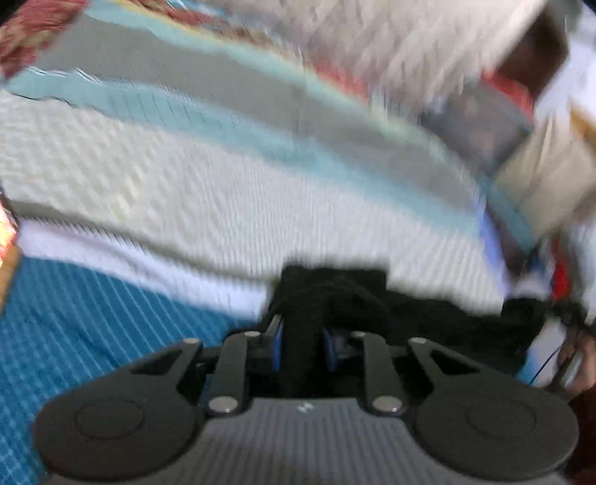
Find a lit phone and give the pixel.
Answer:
(5, 231)

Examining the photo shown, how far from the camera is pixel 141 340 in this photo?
189mm

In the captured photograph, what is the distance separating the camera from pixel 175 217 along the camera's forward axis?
283mm

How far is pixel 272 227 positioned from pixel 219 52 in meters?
0.485

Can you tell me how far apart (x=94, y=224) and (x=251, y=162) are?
286mm

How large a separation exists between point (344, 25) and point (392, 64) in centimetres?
31.6

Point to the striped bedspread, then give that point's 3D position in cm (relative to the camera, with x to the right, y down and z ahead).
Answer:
[186, 186], at (-15.3, -9.0, 32.4)

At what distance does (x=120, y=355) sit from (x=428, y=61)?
1583 mm

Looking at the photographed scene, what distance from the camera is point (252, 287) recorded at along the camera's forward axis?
11.44 inches

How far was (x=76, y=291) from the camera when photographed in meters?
0.174

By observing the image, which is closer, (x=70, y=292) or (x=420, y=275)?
(x=70, y=292)

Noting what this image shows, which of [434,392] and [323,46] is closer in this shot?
[434,392]

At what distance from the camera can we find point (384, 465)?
40 millimetres

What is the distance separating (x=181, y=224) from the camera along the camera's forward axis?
0.282 m

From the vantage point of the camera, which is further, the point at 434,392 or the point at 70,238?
the point at 70,238

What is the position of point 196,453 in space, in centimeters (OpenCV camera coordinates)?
(-2.2, 3.9, 4.2)

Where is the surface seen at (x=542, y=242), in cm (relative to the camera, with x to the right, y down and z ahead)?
(77.8, -4.9, 66.4)

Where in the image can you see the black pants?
(428, 313)

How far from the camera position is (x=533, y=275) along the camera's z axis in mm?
675

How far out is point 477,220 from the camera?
2.599 ft
